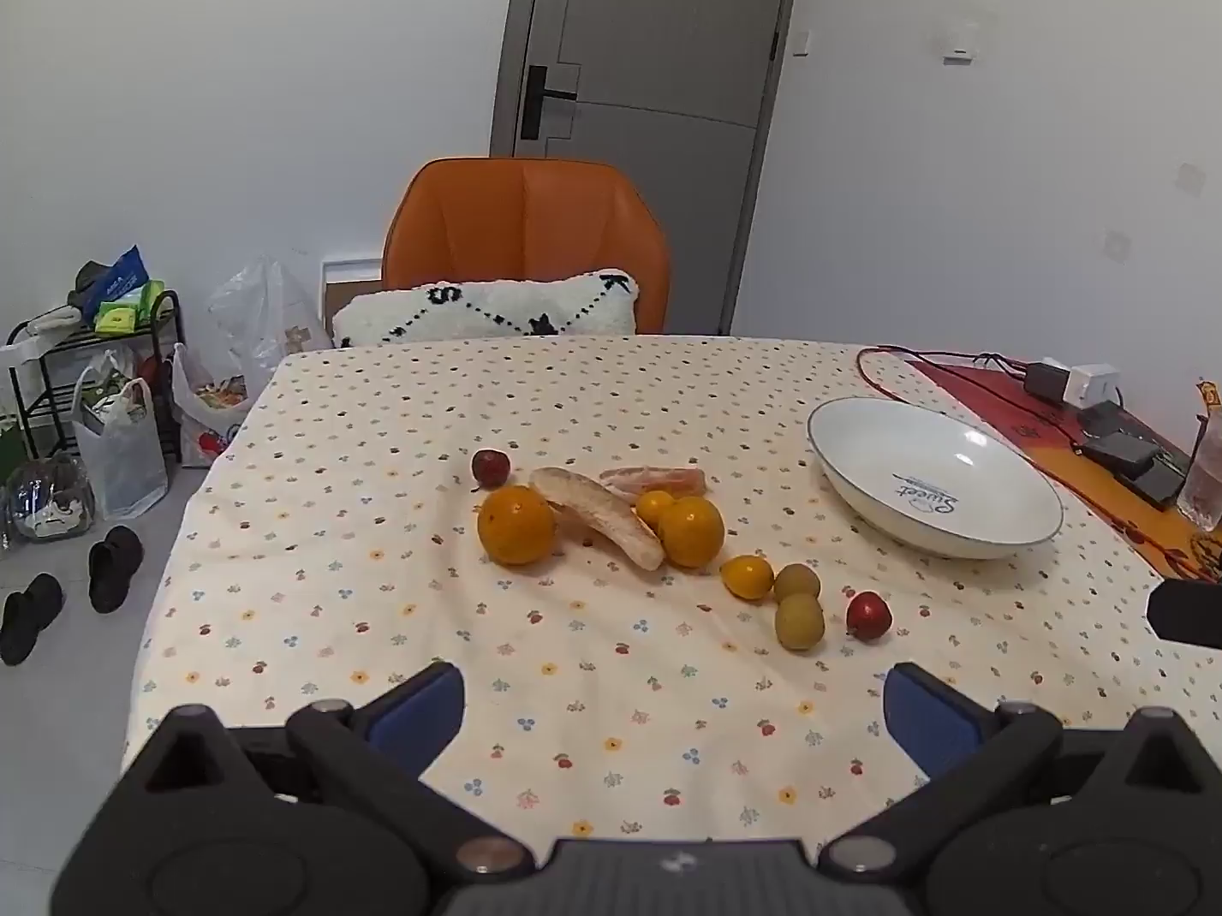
1. Which way would a fan aimed from the pale peeled segment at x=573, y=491 at the small red fruit at x=867, y=615 push the air, left or right as seen by the camera?
right
2. Counting pixel columns from the left edge, does the small red fruit at x=867, y=615 come after the middle column?
yes
